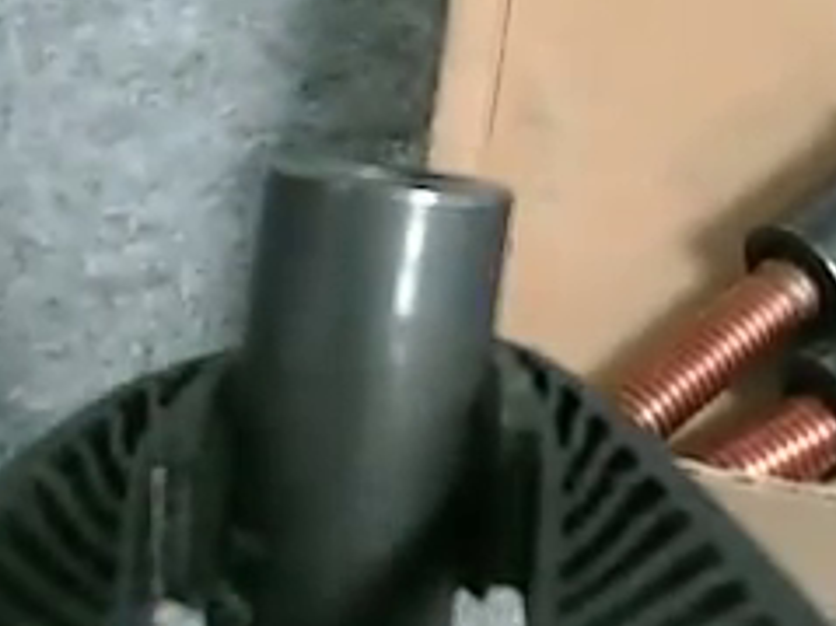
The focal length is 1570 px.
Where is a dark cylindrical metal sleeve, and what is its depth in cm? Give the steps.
Location: (358, 386)
Endpoints: (220, 406), (477, 440)
Apparent size = √((477 − 220)² + (440 − 406)²) = 259 px
Physical size ≈ 1.8 cm
Distance = focal length × physical size ÷ apparent size = 1570 × 1.8 ÷ 259 = 10.9 cm
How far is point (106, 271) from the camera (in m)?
0.202
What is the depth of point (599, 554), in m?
0.097
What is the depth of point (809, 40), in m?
0.232
